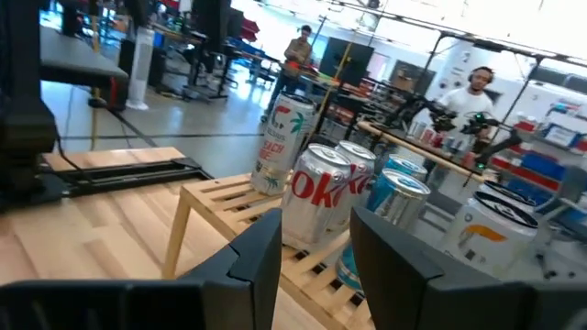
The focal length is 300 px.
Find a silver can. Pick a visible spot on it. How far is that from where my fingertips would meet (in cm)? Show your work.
Where the fingertips would meet: pixel (320, 218), depth ≈ 10.9 cm
Silver can: pixel (284, 136), depth ≈ 43.3 cm
Forward = object depth - fingertip depth = 43.3 - 10.9 = 32.4 cm
Right of the fingertips ≈ -2.0 cm
Down from the fingertips ≈ -6.4 cm
Total distance = sqrt(forward^2 + right^2 + down^2) = sqrt(32.4^2 + (-2.0)^2 + (-6.4)^2) = 33.1 cm
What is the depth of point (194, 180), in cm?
78.4
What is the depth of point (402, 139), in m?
2.547
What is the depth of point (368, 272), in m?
0.087
